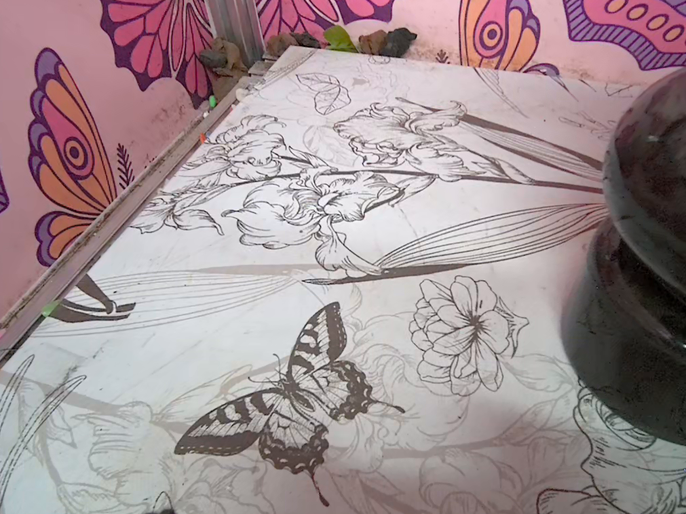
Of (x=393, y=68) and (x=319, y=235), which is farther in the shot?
(x=393, y=68)

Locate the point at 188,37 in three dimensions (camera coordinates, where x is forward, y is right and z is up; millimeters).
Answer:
(433, -132, 180)

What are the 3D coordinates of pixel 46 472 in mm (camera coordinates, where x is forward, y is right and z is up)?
(189, -114, -80)

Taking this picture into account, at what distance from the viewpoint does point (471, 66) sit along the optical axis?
16.44 inches

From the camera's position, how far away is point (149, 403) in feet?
0.669

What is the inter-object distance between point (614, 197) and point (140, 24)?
371 mm

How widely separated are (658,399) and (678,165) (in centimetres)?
8.4

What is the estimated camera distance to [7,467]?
19.3 centimetres

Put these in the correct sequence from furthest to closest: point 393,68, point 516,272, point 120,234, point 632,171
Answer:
point 393,68
point 120,234
point 516,272
point 632,171

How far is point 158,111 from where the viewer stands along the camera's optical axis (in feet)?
1.345

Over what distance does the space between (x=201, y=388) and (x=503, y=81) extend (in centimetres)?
30.8

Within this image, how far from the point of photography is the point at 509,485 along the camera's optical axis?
0.532 feet

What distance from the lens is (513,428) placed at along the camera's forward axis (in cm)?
17.6

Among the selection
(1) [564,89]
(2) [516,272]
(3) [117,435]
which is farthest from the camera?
(1) [564,89]

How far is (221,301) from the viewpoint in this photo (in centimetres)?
23.8

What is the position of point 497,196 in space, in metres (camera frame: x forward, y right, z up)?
(0.271, 0.095, 0.034)

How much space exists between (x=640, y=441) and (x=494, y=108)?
243 millimetres

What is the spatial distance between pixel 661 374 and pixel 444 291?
0.337 feet

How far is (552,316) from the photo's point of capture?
209mm

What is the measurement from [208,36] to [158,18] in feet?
0.217

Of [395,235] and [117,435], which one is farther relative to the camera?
[395,235]

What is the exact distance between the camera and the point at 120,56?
36.8 centimetres

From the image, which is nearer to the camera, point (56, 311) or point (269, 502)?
point (269, 502)
